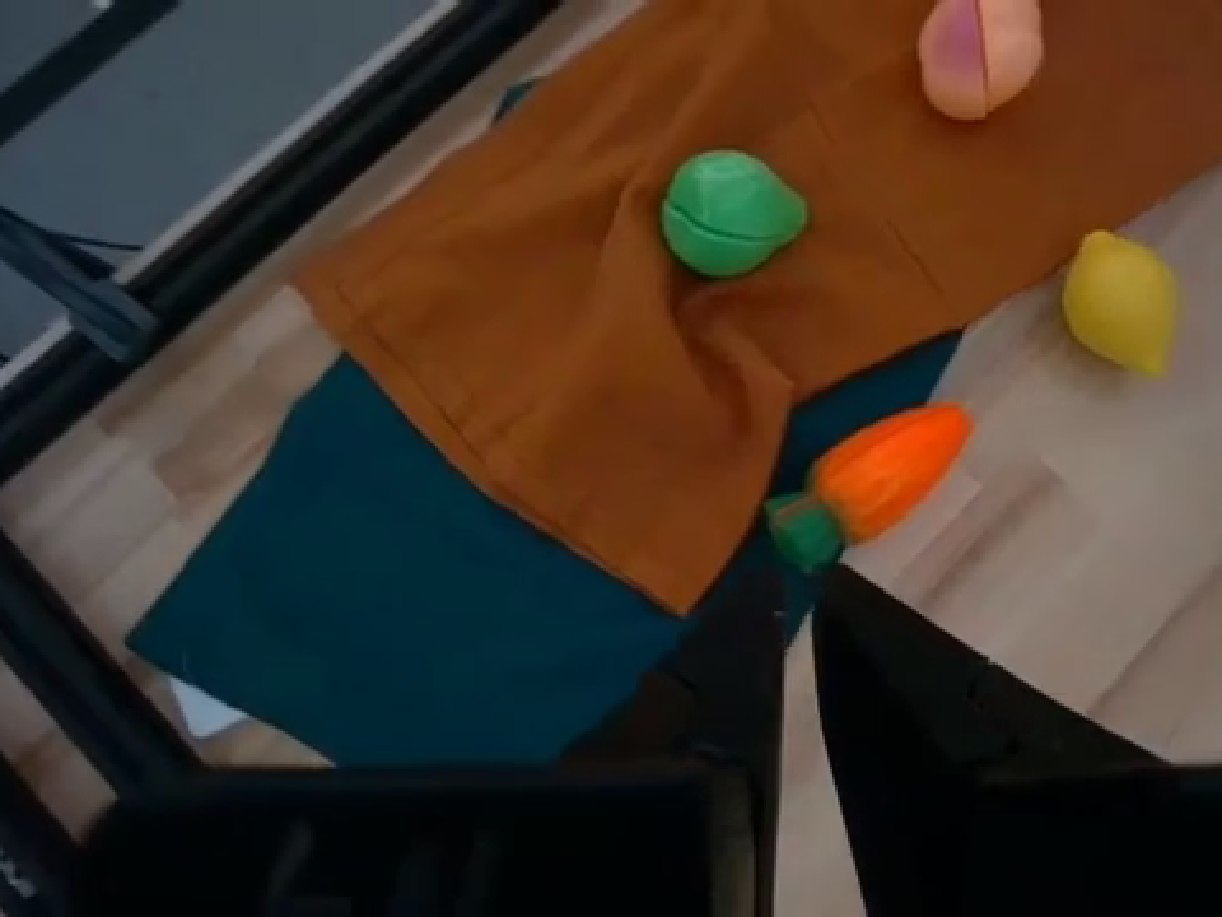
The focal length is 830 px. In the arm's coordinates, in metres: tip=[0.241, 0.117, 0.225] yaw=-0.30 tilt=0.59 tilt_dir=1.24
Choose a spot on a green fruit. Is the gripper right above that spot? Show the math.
Green fruit: pixel (731, 212)
Where the gripper would land: (737, 649)
Gap right in the image: about -0.004 m
Gap up in the image: about 0.166 m
Image right, in the arm's axes = (cos(yaw), sin(yaw)) = (cos(-0.30), sin(-0.30)) = (0.955, -0.296)
Image up, in the arm's axes = (-sin(yaw), cos(yaw)) = (0.296, 0.955)
Move = gap right * image right + gap up * image up = -0.004 * (0.955, -0.296) + 0.166 * (0.296, 0.955) = (0.045, 0.160) m
New position = tip + move = (0.241, 0.117) + (0.045, 0.160) = (0.286, 0.277) m
Length of the move = sqrt(0.045^2 + 0.160^2) = 0.166 m
Lined up (within 0.02 m)? 0.166 >= 0.02, so no
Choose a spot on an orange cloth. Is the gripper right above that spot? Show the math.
Orange cloth: pixel (596, 373)
Where the gripper would land: (737, 649)
Gap right in the image: about -0.057 m
Gap up in the image: about 0.107 m
Image right, in the arm's axes = (cos(yaw), sin(yaw)) = (cos(-0.30), sin(-0.30)) = (0.955, -0.296)
Image up, in the arm's axes = (-sin(yaw), cos(yaw)) = (0.296, 0.955)
Move = gap right * image right + gap up * image up = -0.057 * (0.955, -0.296) + 0.107 * (0.296, 0.955) = (-0.023, 0.119) m
New position = tip + move = (0.241, 0.117) + (-0.023, 0.119) = (0.218, 0.236) m
Length of the move = sqrt((-0.023)^2 + 0.119^2) = 0.121 m
Lined up (within 0.02 m)? 0.121 >= 0.02, so no
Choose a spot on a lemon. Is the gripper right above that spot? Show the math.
Lemon: pixel (1121, 296)
Where the gripper would land: (737, 649)
Gap right in the image: about 0.153 m
Gap up in the image: about 0.137 m
Image right, in the arm's axes = (cos(yaw), sin(yaw)) = (cos(-0.30), sin(-0.30)) = (0.955, -0.296)
Image up, in the arm's axes = (-sin(yaw), cos(yaw)) = (0.296, 0.955)
Move = gap right * image right + gap up * image up = 0.153 * (0.955, -0.296) + 0.137 * (0.296, 0.955) = (0.187, 0.086) m
New position = tip + move = (0.241, 0.117) + (0.187, 0.086) = (0.428, 0.203) m
Length of the move = sqrt(0.187^2 + 0.086^2) = 0.206 m
Lined up (within 0.02 m)? 0.206 >= 0.02, so no
